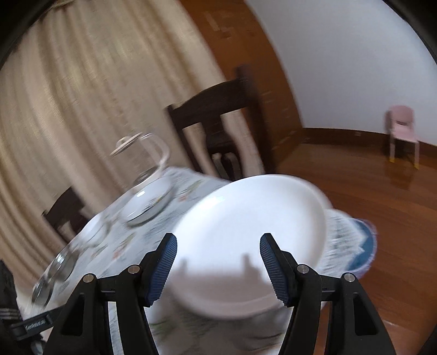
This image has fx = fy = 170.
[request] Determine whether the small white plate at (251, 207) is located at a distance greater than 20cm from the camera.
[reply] yes
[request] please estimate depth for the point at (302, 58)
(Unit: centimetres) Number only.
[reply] 124.6
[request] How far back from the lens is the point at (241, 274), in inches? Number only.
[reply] 6.6
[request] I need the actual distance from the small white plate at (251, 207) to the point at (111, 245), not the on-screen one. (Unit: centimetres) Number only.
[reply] 36.0
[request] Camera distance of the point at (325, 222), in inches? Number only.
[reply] 5.5
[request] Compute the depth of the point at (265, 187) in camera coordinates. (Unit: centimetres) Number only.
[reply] 24.0
